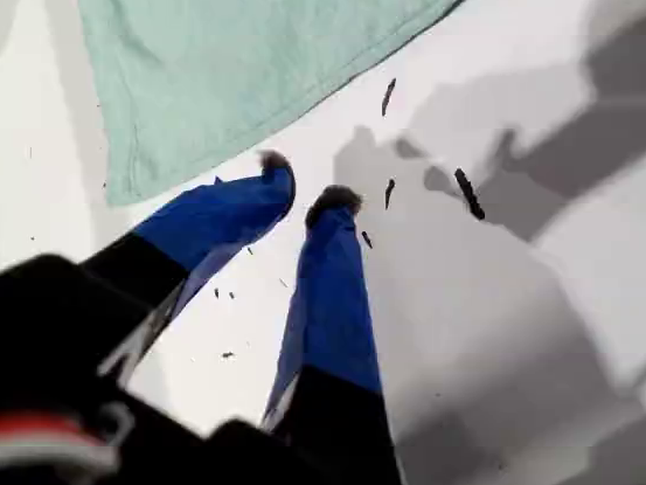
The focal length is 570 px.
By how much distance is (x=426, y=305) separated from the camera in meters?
0.179

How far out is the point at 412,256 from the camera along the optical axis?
0.588 feet

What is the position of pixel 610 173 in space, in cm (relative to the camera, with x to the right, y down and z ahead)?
(7.1, -1.7, 14.4)

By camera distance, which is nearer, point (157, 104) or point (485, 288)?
point (485, 288)

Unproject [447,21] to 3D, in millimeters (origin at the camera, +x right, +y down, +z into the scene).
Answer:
(35, -62, 164)

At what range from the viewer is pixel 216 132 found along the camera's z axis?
218mm

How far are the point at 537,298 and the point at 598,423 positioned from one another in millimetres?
35

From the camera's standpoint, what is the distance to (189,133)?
0.226m

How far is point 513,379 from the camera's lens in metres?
0.166

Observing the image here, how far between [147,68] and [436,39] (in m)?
0.124

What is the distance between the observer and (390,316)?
0.613 ft

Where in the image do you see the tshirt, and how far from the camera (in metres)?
(254, 42), 0.201 metres

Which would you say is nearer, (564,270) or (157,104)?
(564,270)

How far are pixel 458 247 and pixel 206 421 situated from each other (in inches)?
5.62

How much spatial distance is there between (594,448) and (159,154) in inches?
7.29

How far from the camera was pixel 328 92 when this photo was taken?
0.188 meters

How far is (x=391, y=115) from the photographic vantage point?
0.177 metres
